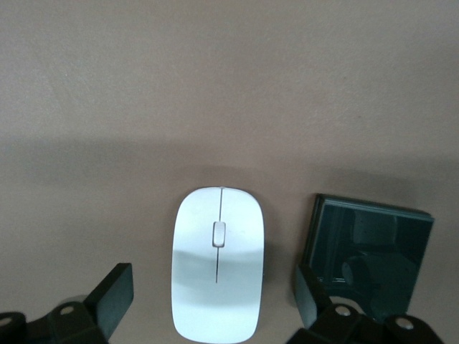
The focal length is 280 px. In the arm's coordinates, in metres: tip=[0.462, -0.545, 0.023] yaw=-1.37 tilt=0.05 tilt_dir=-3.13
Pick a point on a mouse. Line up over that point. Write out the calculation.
Mouse: at (219, 231)
Going straight down, the gripper lands at: (214, 276)
Offset right in the picture ≈ 0.003 m
Offset up in the picture ≈ 0.028 m
Picture right, in the arm's axes = (cos(yaw), sin(yaw)) = (cos(-1.37), sin(-1.37)) = (0.199, -0.980)
Picture up, in the arm's axes = (-sin(yaw), cos(yaw)) = (0.980, 0.199)
Move = offset right · picture right + offset up · picture up = 0.003 · (0.199, -0.980) + 0.028 · (0.980, 0.199) = (0.028, 0.003) m
Goal = tip + move = (0.462, -0.545) + (0.028, 0.003) = (0.490, -0.542) m
Distance to move = √(0.028² + 0.003²) = 0.028 m
Lined up already (within 0.02 m)? 0.028 ≥ 0.02, so no
